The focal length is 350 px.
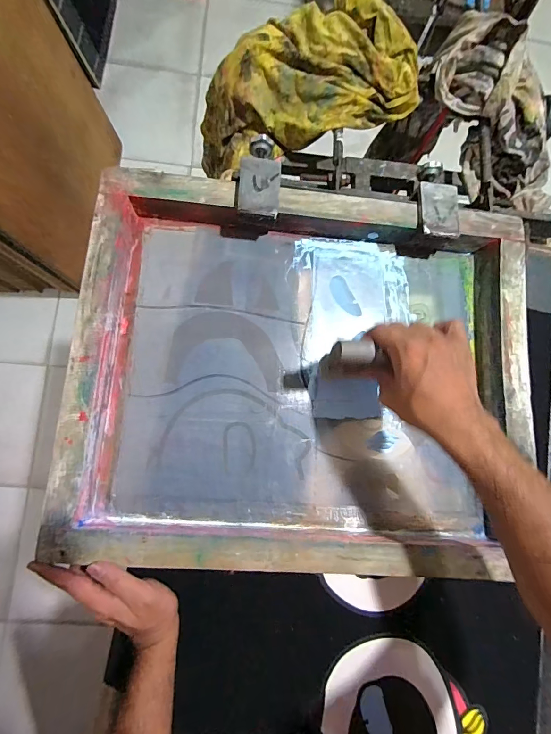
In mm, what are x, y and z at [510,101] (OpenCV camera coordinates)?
(332, -375, 510)

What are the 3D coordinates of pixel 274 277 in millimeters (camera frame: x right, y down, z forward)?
(-2, -123, 489)

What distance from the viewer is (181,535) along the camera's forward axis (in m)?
0.38

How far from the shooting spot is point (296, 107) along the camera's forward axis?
0.51m

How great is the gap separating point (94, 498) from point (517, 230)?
0.65m

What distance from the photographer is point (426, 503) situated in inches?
17.77

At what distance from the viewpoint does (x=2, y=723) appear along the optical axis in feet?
3.32

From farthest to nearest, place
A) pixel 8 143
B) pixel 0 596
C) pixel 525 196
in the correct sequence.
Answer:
pixel 0 596
pixel 8 143
pixel 525 196

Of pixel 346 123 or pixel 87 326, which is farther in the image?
pixel 346 123

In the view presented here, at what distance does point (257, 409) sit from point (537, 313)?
1.483 ft

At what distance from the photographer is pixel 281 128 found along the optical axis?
53.0 cm

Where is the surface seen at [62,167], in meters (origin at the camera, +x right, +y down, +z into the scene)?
(-0.611, -0.569, 1.001)

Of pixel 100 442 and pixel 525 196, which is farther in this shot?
pixel 525 196

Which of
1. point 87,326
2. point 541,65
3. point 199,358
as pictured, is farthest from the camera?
point 541,65

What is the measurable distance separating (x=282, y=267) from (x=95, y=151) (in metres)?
1.02

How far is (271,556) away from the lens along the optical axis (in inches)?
14.98

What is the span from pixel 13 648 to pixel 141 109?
186.4 centimetres

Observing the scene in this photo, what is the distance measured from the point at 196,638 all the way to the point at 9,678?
1039mm

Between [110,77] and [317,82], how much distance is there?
50.80 inches

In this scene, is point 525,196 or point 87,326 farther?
point 525,196

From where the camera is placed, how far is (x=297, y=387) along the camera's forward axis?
0.46 metres

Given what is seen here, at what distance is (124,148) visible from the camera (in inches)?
52.03

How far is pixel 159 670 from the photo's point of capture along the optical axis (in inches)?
13.51
